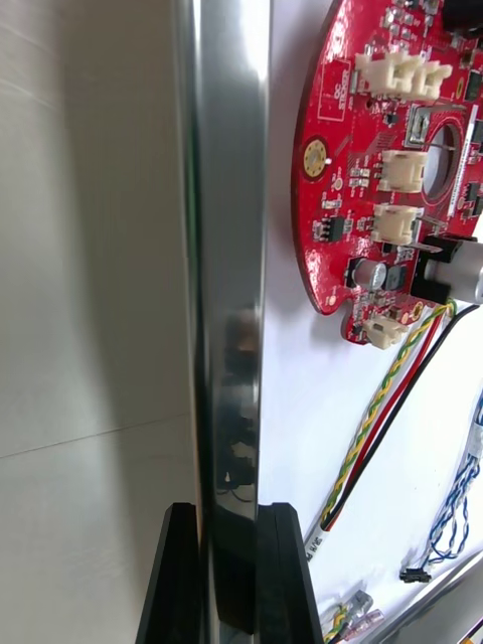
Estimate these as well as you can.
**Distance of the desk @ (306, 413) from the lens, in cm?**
That's 16.4 cm.

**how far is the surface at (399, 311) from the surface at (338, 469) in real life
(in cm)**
The distance is about 8.9 cm.

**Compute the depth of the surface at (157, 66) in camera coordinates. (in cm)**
About 9.1 cm.

